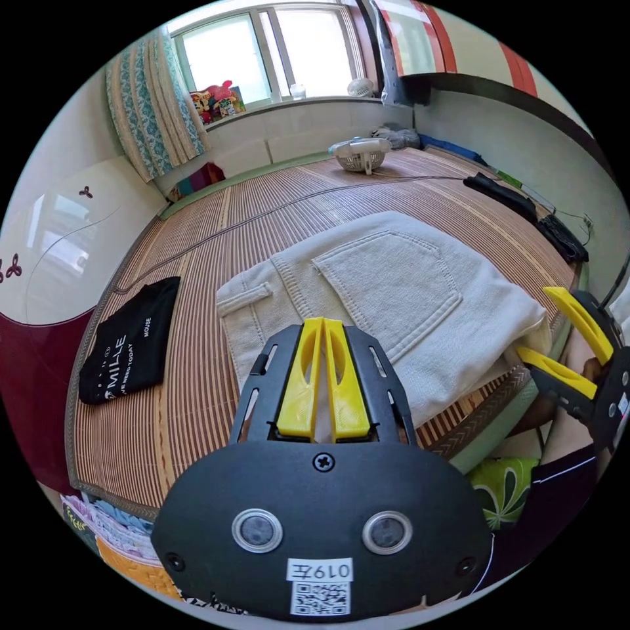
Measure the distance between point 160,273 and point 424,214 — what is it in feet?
3.453

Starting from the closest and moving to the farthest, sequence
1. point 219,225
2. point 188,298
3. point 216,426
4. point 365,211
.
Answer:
point 216,426 < point 188,298 < point 365,211 < point 219,225

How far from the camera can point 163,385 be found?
0.317 m

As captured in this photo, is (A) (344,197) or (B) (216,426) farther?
(A) (344,197)

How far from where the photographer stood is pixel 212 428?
10.23 inches

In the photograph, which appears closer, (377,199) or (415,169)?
(377,199)

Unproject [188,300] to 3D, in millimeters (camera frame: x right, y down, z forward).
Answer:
(-379, -52, 458)

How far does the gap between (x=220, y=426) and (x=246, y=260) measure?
0.432 meters

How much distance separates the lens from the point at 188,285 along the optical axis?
1.647 feet

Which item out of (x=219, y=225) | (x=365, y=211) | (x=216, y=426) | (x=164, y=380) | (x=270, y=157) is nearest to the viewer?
(x=216, y=426)

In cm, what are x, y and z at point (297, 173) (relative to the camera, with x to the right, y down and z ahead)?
(-14.5, -98.0, 101.7)

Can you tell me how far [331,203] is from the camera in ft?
2.035

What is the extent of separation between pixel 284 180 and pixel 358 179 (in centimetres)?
47.1

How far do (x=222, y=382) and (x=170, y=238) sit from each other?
1016 millimetres

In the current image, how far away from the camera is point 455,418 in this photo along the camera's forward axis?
0.227 m

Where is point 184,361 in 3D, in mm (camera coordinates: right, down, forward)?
(-303, 96, 346)

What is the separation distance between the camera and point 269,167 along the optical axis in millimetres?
1332

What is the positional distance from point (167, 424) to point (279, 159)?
215.5 cm

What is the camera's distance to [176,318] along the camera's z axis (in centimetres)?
43.0

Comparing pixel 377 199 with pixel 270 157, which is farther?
pixel 270 157

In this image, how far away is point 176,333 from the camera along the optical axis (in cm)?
40.0

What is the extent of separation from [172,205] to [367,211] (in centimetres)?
201.0

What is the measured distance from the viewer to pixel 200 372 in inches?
12.85
